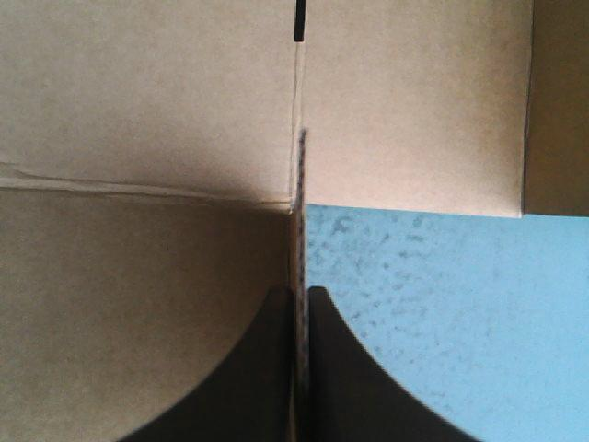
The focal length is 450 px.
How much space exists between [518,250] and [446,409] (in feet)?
0.325

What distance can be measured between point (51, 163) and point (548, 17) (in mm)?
240

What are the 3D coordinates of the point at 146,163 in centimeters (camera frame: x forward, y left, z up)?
(17.7, 5.7, 1.4)

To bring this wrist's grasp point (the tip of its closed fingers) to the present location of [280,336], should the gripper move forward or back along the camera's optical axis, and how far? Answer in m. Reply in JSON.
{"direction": "back", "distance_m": 0.030}

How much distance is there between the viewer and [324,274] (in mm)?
215

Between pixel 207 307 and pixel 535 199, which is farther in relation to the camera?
pixel 535 199

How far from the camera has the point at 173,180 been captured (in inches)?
7.14

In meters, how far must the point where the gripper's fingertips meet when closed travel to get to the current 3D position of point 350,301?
0.105

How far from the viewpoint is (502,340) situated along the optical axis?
0.886 ft

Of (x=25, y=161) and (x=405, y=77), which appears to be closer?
(x=25, y=161)

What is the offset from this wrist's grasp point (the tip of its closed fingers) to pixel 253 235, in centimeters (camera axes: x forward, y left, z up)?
(7.5, 1.9, 1.7)

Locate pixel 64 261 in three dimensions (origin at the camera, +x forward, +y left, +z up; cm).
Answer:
(16.7, 8.3, -2.3)

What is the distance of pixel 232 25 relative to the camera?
7.43 inches

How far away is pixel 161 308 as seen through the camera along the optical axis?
0.597ft

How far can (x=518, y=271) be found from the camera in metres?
0.270

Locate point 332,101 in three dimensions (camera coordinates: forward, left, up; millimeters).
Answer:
(209, -18, 45)

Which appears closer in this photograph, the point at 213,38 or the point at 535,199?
the point at 213,38

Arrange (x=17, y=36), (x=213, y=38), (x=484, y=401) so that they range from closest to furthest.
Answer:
1. (x=17, y=36)
2. (x=213, y=38)
3. (x=484, y=401)

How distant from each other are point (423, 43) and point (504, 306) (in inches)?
6.19

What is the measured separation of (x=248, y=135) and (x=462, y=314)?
0.158 m

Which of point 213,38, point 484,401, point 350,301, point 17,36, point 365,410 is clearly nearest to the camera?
point 365,410

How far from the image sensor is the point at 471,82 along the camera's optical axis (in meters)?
0.240

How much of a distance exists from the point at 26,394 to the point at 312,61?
0.567 feet

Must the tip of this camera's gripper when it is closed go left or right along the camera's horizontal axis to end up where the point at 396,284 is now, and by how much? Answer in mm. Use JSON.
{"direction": "right", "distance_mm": 51}

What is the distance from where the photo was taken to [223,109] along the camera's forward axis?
0.188 meters

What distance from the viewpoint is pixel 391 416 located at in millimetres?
66
